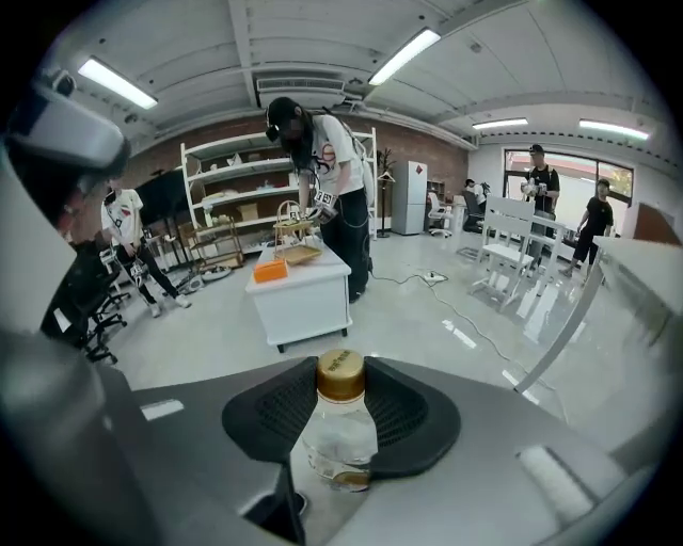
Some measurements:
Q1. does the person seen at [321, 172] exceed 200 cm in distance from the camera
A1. No.

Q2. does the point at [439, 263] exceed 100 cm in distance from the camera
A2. Yes.

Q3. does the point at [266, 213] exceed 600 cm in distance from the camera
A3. No.

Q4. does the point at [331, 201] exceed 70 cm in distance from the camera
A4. Yes.

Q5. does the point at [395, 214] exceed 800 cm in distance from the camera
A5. No.

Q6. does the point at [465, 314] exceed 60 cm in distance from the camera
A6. Yes.

